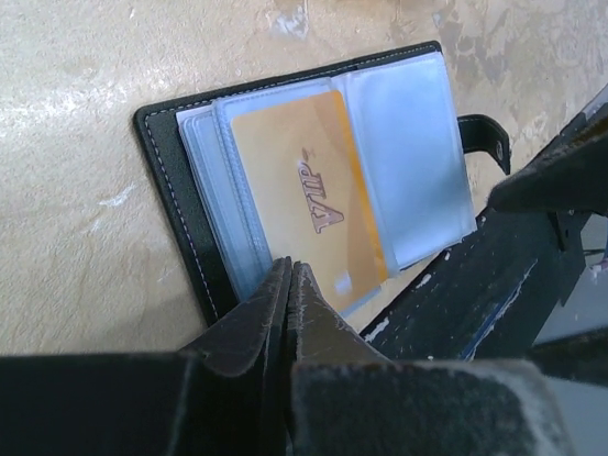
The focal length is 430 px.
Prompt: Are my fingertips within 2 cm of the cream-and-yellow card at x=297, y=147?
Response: No

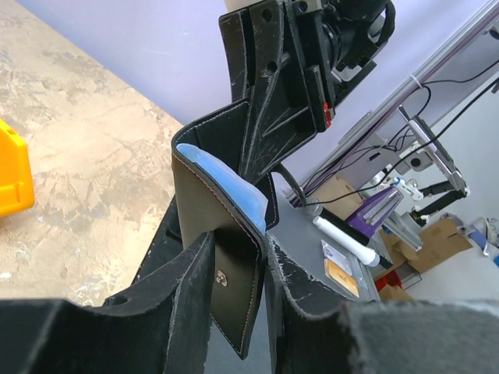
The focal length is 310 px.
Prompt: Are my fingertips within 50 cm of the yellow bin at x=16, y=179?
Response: Yes

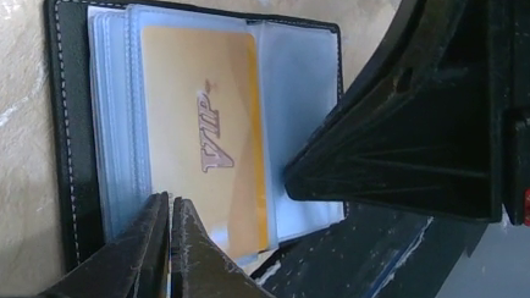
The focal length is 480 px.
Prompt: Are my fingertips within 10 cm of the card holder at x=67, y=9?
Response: Yes

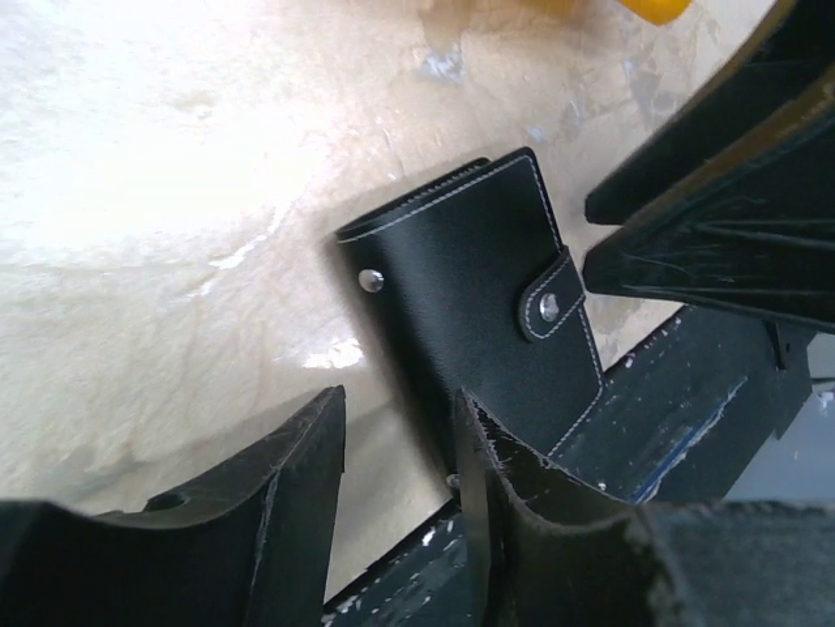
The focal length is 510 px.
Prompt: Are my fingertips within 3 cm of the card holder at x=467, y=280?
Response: No

